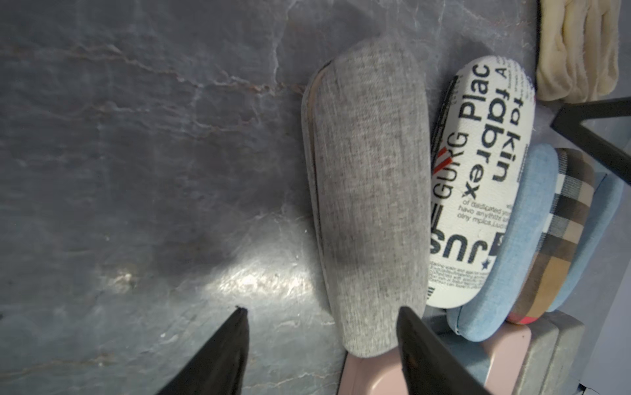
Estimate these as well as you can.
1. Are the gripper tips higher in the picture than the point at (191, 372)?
yep
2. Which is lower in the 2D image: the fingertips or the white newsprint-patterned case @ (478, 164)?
the fingertips
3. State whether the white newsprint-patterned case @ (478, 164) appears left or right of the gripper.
right
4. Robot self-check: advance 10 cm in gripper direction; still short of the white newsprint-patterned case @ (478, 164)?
nope
